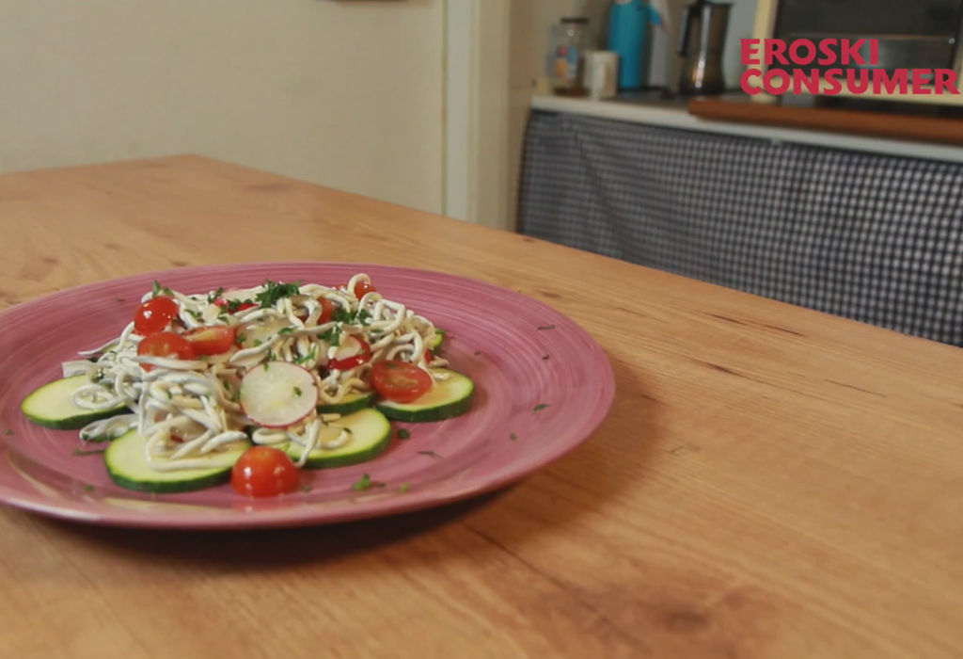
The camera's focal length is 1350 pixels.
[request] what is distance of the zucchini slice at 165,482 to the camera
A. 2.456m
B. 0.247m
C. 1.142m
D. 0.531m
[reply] D.
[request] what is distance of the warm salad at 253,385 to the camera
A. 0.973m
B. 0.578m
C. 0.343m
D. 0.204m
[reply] B.
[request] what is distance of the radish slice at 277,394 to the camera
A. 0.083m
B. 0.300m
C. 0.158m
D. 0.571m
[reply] D.
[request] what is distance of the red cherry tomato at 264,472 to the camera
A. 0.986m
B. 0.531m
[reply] B.
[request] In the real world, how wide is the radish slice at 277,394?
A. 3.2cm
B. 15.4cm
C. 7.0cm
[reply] A.
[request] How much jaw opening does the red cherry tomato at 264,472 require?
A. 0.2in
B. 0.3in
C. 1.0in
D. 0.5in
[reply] C.
